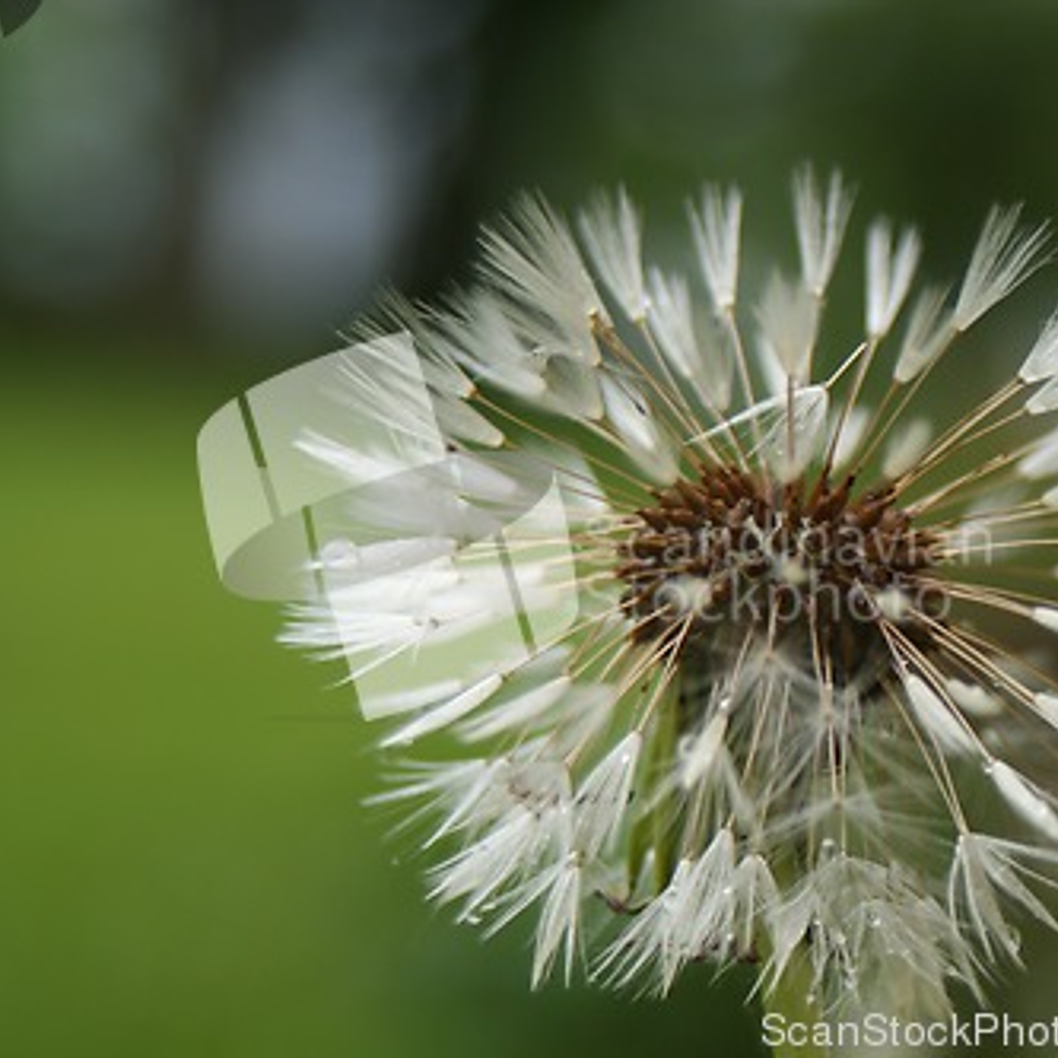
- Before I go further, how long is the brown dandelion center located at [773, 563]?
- Along its longest axis, the brown dandelion center located at [773, 563] measures 1.2 centimeters.
